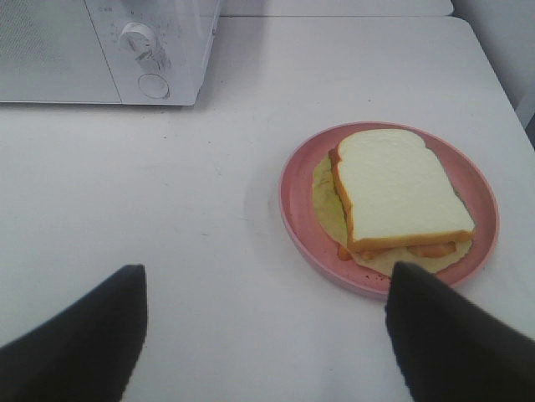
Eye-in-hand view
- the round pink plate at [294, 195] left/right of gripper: right
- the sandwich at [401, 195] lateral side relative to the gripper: right
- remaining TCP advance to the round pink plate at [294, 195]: 30.0 cm
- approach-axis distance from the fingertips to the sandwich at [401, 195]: 25.1 cm
